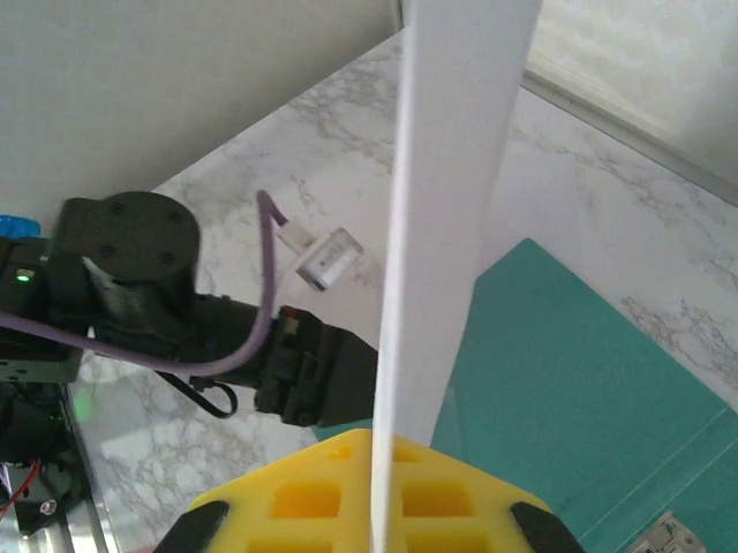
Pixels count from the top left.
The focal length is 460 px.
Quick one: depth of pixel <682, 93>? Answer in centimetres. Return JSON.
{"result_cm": 47.9}
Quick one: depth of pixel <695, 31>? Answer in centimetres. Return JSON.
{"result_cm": 43.1}
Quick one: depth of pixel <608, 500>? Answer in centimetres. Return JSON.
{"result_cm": 36.8}
